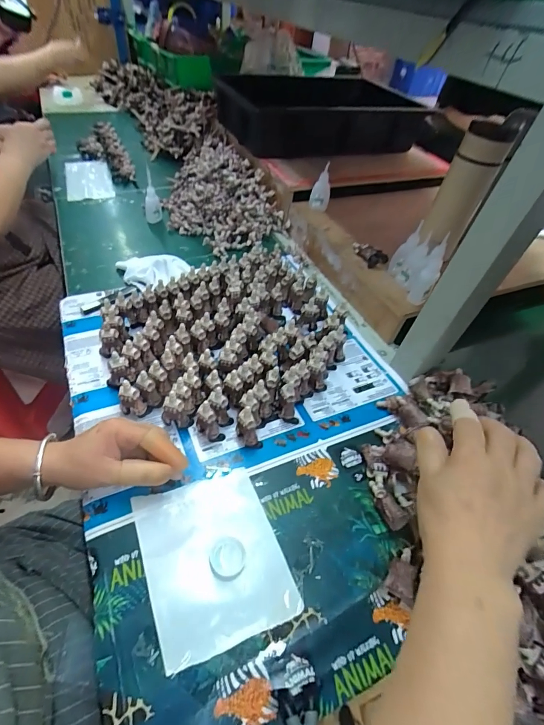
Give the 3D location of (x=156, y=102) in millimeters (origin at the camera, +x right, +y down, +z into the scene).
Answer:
(-322, -720, 958)

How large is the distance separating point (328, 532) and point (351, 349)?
27.0cm

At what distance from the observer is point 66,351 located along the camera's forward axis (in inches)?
18.36

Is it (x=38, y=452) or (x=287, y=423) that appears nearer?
(x=38, y=452)

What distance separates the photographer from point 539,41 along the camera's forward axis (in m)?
0.31

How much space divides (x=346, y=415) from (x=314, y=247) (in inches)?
13.38

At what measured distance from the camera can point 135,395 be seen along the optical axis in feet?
1.27

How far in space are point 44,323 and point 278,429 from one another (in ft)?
2.14

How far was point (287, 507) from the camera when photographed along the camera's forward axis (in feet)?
1.21

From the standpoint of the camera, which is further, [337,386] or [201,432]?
[337,386]

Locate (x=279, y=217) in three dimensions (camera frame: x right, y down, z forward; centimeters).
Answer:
(1.3, -29.6, 72.3)

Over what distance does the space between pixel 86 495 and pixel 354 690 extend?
29.0cm

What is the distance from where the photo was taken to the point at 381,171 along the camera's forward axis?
788 mm

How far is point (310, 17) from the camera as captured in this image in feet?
1.89

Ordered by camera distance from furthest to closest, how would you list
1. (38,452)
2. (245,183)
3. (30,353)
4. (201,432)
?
(30,353) > (245,183) > (201,432) > (38,452)

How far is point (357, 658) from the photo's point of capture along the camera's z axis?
0.29 meters

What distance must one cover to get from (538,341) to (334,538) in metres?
0.65

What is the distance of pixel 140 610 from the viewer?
0.29 m

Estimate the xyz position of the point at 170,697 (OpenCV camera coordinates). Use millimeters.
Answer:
(-77, 252, 259)

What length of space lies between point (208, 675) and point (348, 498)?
0.654ft

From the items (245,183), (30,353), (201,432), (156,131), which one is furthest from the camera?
(156,131)

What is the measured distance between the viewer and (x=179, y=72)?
43.58 inches

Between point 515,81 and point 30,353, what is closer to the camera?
point 515,81
